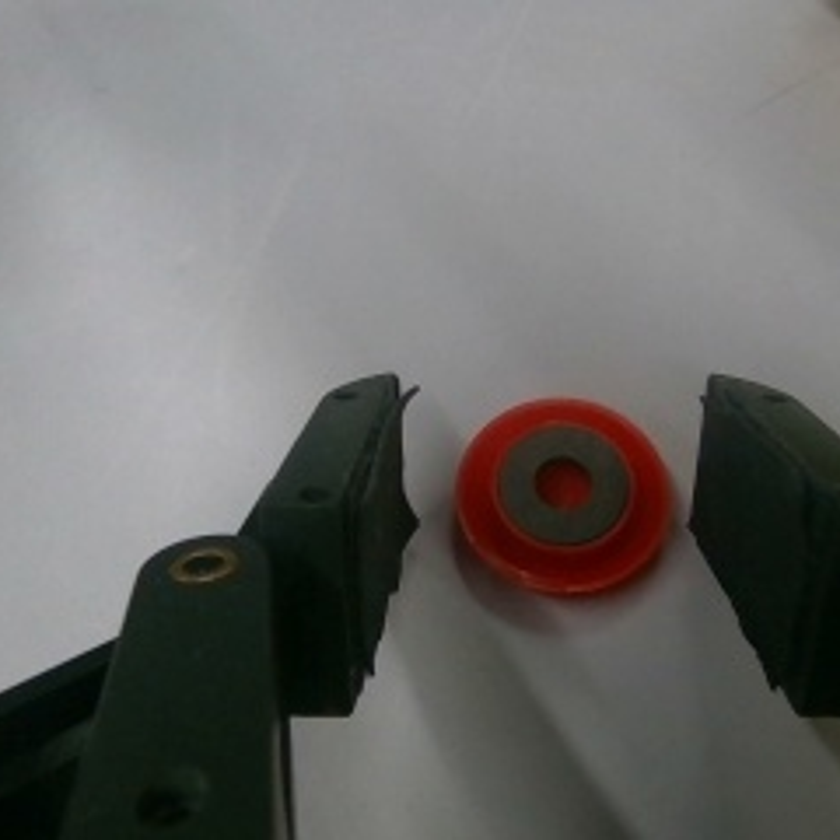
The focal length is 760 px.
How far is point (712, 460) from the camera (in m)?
0.092
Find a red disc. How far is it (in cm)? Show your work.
Pixel: (561, 481)
Edges: (456, 497), (666, 497)
Size in the image = 666 - 456 = 210 px
True size ≈ 2.8 cm
Distance from the camera = focal length · true size / size in the image = 760 · 2.8 / 210 = 10.1 cm
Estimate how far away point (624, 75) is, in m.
0.158
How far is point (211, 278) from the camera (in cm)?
13.5
